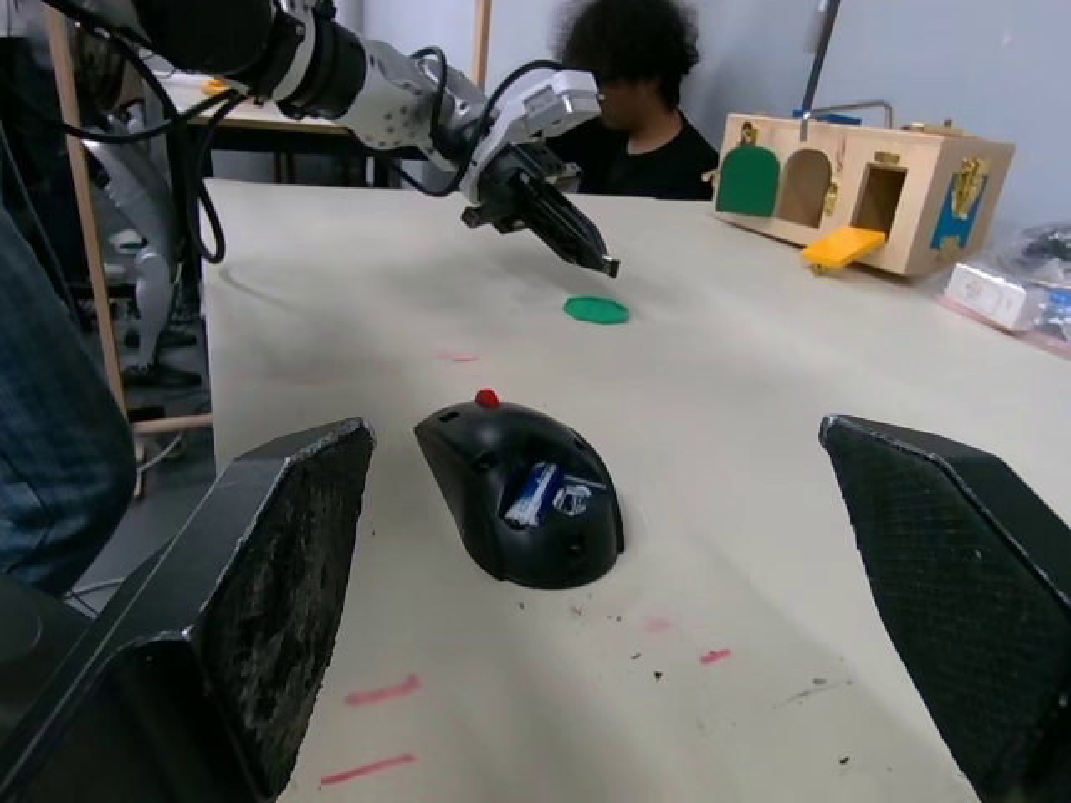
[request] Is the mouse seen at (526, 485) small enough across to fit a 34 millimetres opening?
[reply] No
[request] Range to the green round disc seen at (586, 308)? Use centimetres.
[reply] Somewhere near 47.3 centimetres.
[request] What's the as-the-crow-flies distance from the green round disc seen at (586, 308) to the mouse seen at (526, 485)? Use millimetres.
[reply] Around 256 millimetres, point to point.
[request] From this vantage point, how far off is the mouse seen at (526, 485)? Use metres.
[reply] Roughly 0.240 metres from the viewpoint.
